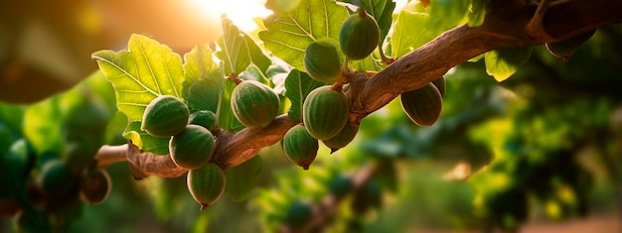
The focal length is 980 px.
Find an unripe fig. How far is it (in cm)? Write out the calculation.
Position in the image: (325, 112)
Opposite edges: (318, 139), (331, 86)
Size in the image = sqrt((331 - 318)^2 + (139 - 86)^2) = 55 px
Real size ≈ 3.9 cm
Distance = focal length * real size / size in the image = 980 * 3.9 / 55 = 69.5 cm
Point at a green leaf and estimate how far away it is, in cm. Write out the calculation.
Position in the image: (141, 73)
Opposite edges: (105, 74), (183, 72)
Size in the image = sqrt((183 - 105)^2 + (74 - 72)^2) = 78 px
Real size ≈ 6.5 cm
Distance = focal length * real size / size in the image = 980 * 6.5 / 78 = 81.7 cm
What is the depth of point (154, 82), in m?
0.825
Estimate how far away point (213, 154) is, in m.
0.786
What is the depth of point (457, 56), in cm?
66.0
